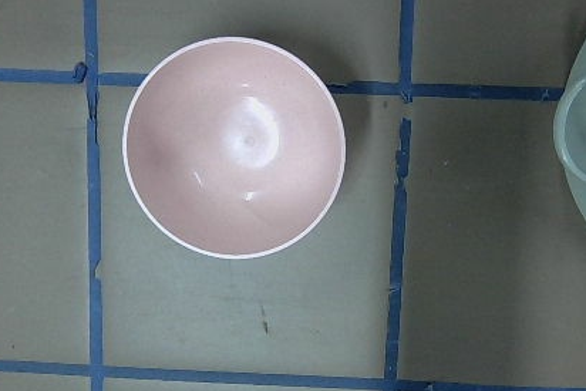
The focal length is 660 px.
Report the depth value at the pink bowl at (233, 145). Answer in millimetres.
That's 500 millimetres.
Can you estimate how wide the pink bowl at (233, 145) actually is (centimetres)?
That'd be about 14.9 centimetres.
